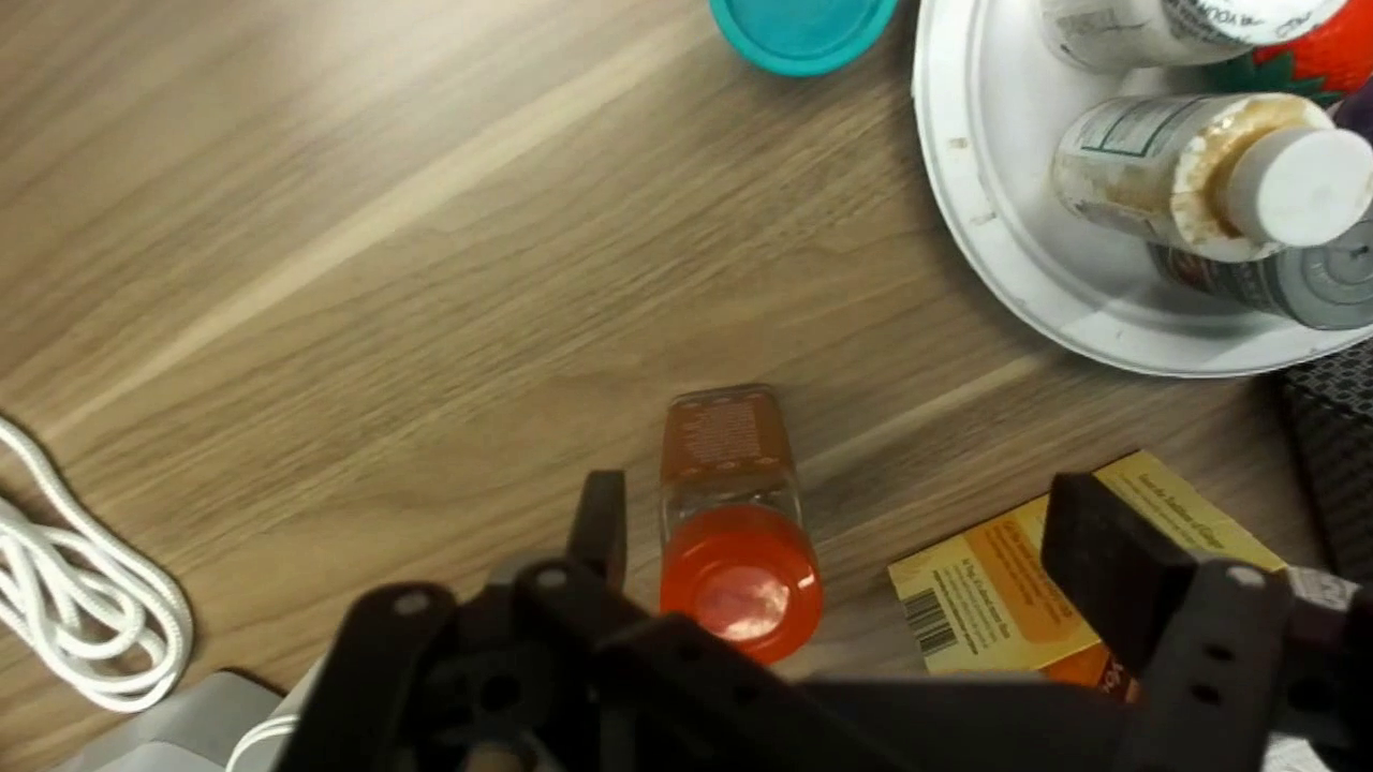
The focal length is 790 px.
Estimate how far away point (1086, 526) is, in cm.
14.4
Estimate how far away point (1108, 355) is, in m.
0.27
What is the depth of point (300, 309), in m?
0.29
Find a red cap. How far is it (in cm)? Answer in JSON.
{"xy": [741, 577], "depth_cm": 20.3}
